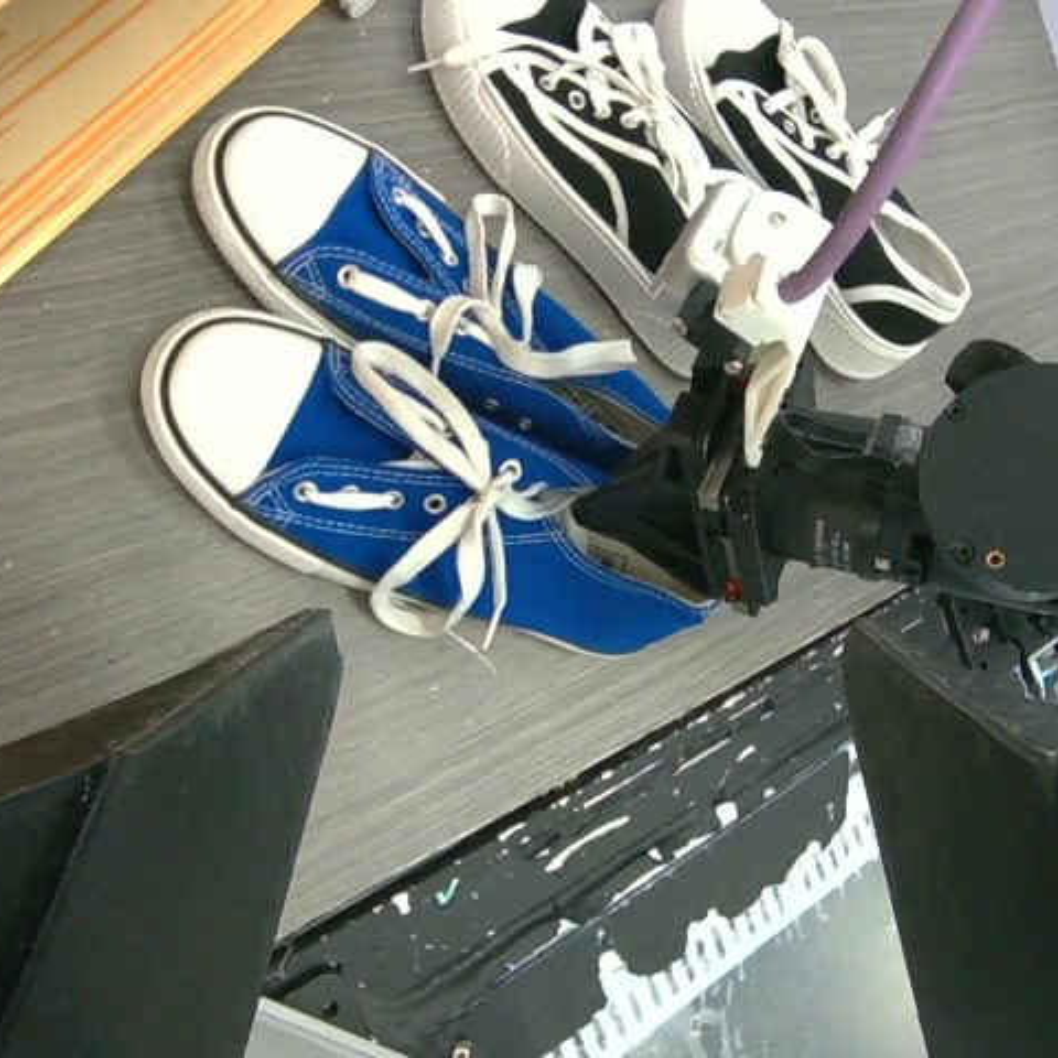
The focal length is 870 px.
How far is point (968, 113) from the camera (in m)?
0.641
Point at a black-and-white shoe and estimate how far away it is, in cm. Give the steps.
Pixel: (554, 93)
Endpoints: (529, 211), (664, 87)
Apparent span = √((664 - 529)² + (211 - 87)²) = 183 px
Real span ≈ 8.7 cm
Depth = focal length × real span / apparent span = 870 × 8.7 / 183 = 41.4 cm
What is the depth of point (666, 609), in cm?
40.9
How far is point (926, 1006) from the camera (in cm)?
11.3
